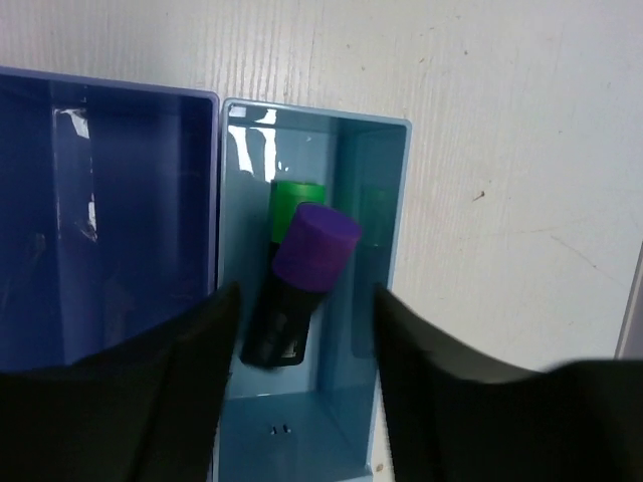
Q1. what is distance between point <33, 214> and point <400, 250>
Report lengths in m.
A1. around 0.193m

Q2. what is distance between point <445, 263> and point <583, 31>
Report lengths in m.
A2. around 0.178m

Q3. what is distance between point <183, 204> and point <200, 37>
Report lengths in m.
A3. around 0.082m

Q4. Could you estimate how far point <33, 214> is from the camera? Report lengths in m.
A4. around 0.165m

Q5. How far does point <200, 37> lie from the point of view of this shot? Report lengths in m.
A5. around 0.192m

Q6. What's the camera's distance to point <583, 31>? Report lengths in m.
A6. around 0.258m

